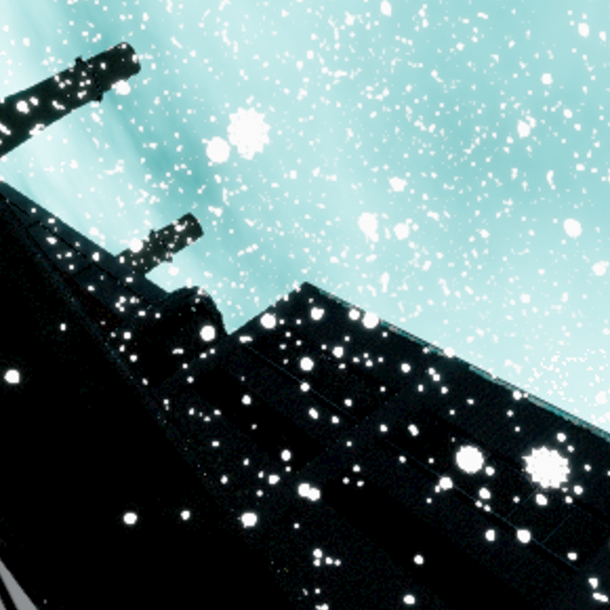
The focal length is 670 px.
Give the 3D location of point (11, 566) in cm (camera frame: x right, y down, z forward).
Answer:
(-682, 612, 1435)

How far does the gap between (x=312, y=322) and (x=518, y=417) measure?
9351mm

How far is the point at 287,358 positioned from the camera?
26405 mm

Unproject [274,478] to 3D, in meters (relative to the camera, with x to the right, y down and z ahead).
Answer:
(-0.54, 3.10, 11.46)

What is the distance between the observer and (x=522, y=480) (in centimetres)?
1958

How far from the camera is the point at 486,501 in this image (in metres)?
19.2

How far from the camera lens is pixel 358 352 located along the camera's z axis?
25.5 meters

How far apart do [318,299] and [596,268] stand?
68.7 ft

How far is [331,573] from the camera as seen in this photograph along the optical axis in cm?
1822

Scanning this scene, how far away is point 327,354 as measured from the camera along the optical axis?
2586 centimetres

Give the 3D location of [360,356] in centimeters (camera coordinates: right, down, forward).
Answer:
(201, 211, 2533)

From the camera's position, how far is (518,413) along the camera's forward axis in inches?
846

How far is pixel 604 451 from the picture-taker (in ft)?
64.6

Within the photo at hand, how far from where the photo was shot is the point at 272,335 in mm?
27809
